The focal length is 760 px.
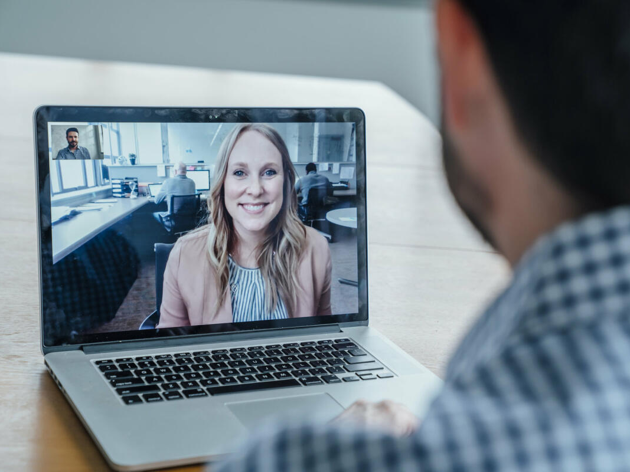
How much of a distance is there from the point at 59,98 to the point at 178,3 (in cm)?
136

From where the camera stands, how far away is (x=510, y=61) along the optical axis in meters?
0.35

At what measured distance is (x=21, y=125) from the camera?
1805 mm

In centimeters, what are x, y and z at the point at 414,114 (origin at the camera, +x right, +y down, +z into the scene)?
(30, -37, 232)

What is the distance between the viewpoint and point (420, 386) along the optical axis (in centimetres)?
80

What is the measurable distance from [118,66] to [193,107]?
6.09 ft

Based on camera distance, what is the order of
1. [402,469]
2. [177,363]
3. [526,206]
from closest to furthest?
[402,469], [526,206], [177,363]

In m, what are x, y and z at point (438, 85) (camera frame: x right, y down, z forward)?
(0.07, -0.09, 0.44)

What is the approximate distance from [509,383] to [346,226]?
63cm

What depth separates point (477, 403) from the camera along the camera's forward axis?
31 cm

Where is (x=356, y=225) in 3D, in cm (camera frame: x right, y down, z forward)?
(5, -1, 94)

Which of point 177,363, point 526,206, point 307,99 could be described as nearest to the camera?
point 526,206

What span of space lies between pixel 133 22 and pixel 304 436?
127 inches

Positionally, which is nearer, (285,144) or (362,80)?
(285,144)

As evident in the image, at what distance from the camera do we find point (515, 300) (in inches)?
13.5

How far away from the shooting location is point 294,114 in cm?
91

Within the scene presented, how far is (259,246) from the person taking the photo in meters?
0.87

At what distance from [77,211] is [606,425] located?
25.4 inches

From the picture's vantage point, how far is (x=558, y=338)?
31 centimetres

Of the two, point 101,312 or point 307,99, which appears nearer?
point 101,312

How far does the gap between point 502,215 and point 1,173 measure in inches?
50.8

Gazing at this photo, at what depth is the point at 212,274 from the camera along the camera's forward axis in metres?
0.86

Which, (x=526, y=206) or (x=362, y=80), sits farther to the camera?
(x=362, y=80)
